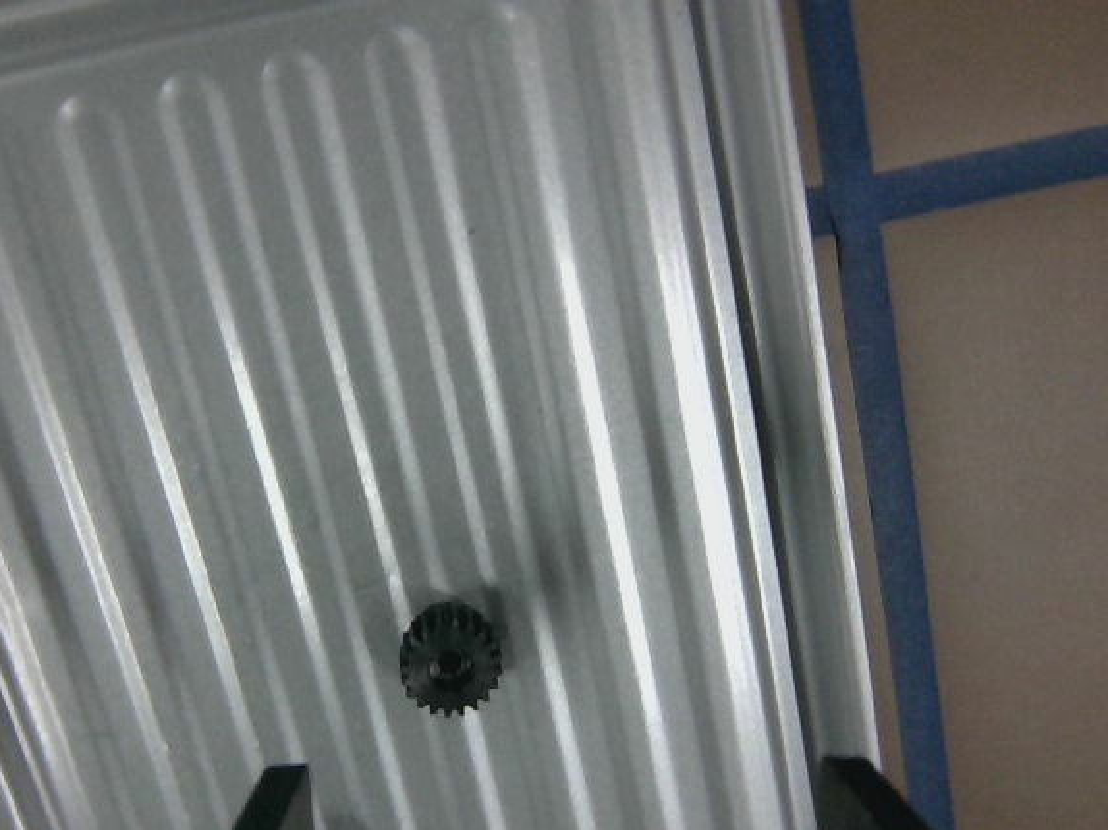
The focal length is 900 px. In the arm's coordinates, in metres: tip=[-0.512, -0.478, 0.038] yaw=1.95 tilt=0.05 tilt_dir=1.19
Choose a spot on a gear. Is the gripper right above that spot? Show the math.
Gear: pixel (448, 645)
Where the gripper would land: (541, 693)
Offset right in the image ≈ -0.020 m
Offset up in the image ≈ 0.015 m
Image right, in the arm's axes = (cos(yaw), sin(yaw)) = (cos(1.95), sin(1.95)) = (-0.370, 0.929)
Image up, in the arm's axes = (-sin(yaw), cos(yaw)) = (-0.929, -0.370)
Move = offset right × image right + offset up × image up = -0.020 × (-0.370, 0.929) + 0.015 × (-0.929, -0.370) = (-0.007, -0.024) m
New position = tip + move = (-0.512, -0.478) + (-0.007, -0.024) = (-0.519, -0.502) m
Length of the move = √((-0.007)² + (-0.024)²) = 0.025 m
Lined up (within 0.02 m)? 0.025 ≥ 0.02, so no
